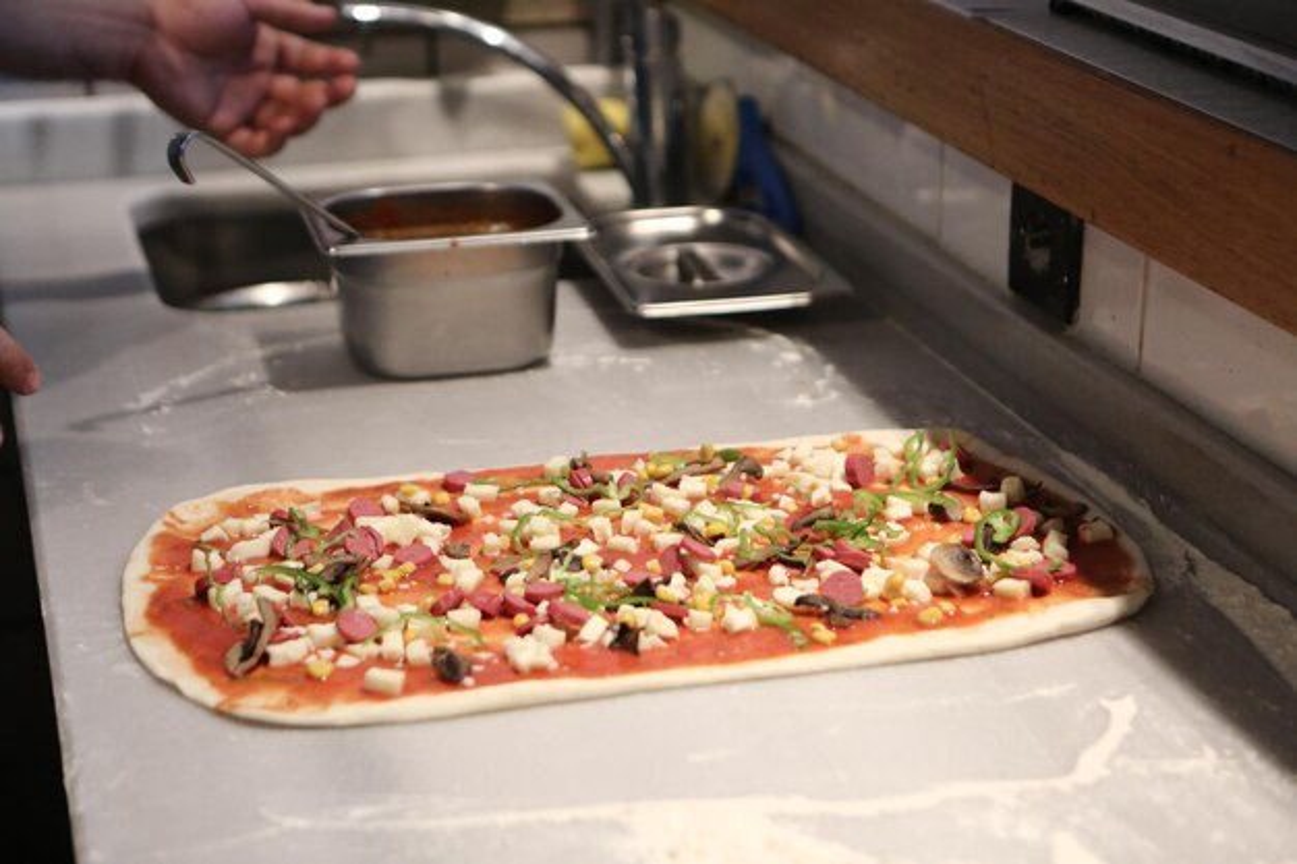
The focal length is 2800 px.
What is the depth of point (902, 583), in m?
1.36
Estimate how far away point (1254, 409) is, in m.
1.41
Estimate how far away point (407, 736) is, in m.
1.27
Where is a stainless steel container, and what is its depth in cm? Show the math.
Location: (448, 274)
Edge pixels: (336, 289), (591, 235)
Span in the image = √((591 − 336)² + (289 − 235)²) = 261 px
True span ≈ 15.3 cm
Distance = focal length × true span / span in the image = 2800 × 15.3 / 261 = 164.1 cm
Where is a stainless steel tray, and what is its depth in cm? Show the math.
Location: (703, 262)
Edge pixels: (581, 249), (844, 282)
Span in the image = √((844 − 581)² + (282 − 249)²) = 265 px
True span ≈ 17.2 cm
Distance = focal length × true span / span in the image = 2800 × 17.2 / 265 = 181.7 cm
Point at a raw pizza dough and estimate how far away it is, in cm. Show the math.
Location: (570, 686)
Edge pixels: (131, 637), (1150, 579)
Span in the image = √((1150 − 131)² + (637 − 579)²) = 1021 px
True span ≈ 47.9 cm
Distance = focal length × true span / span in the image = 2800 × 47.9 / 1021 = 131.4 cm
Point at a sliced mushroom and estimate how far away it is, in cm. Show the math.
Location: (833, 610)
Edge pixels: (794, 601), (875, 618)
Span in the image = √((875 − 794)² + (618 − 601)²) = 83 px
True span ≈ 3.9 cm
Distance = focal length × true span / span in the image = 2800 × 3.9 / 83 = 131.6 cm
